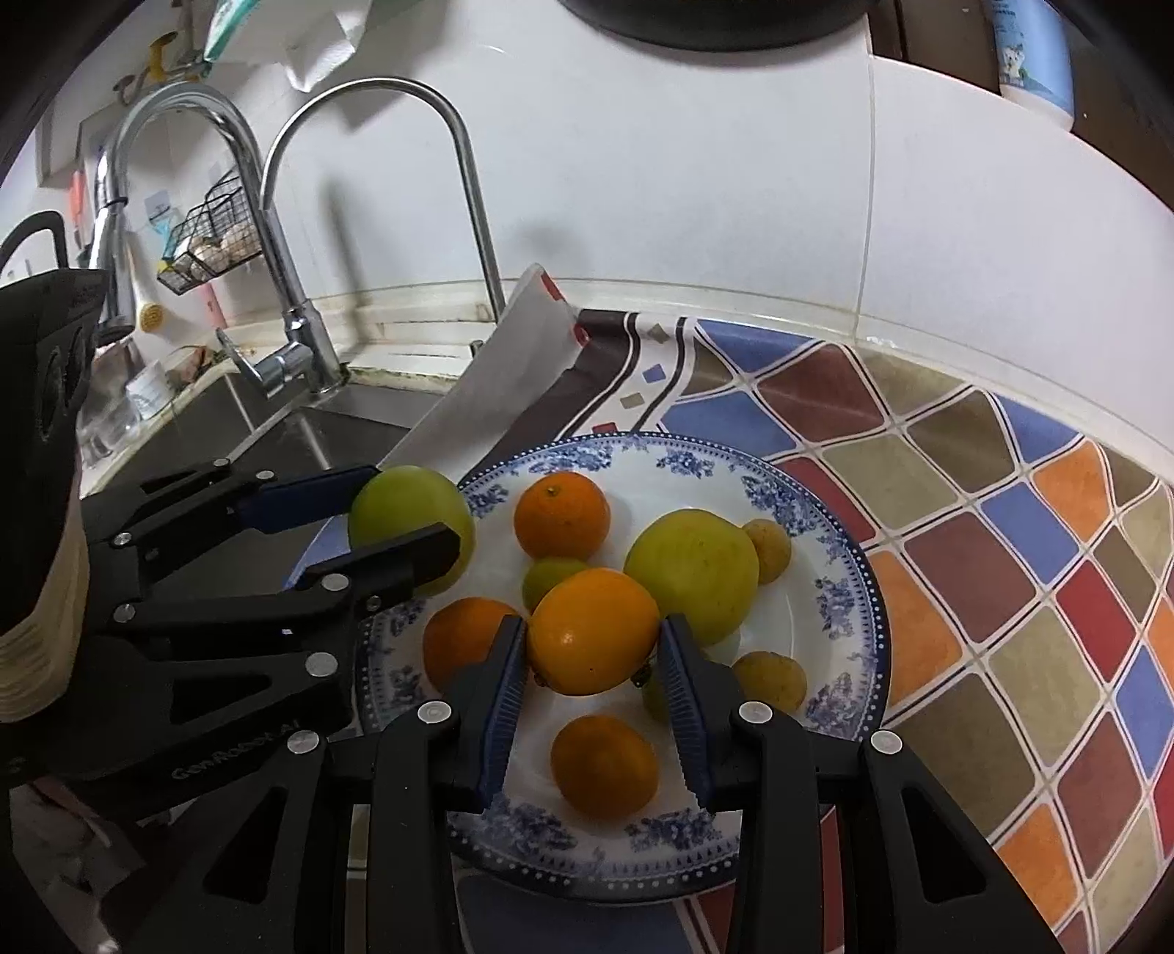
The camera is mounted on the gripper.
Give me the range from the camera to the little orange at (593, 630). 11 cm from the camera.
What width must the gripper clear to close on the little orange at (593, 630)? Roughly 4 cm.
